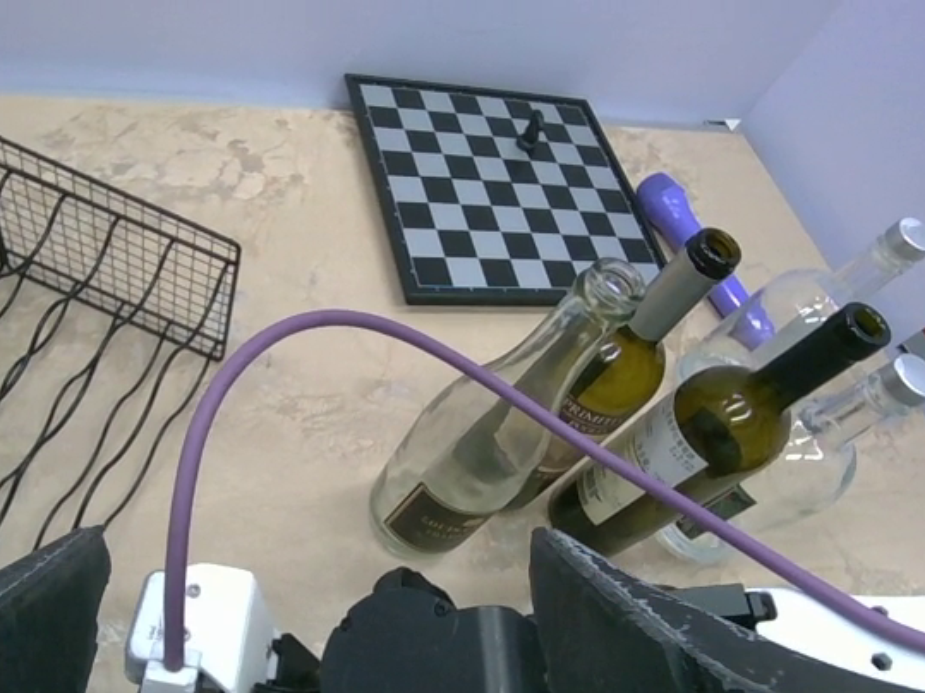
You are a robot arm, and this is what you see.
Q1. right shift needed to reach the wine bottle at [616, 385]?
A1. Yes

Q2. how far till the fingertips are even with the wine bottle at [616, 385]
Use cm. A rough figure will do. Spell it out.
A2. Twenty-four centimetres

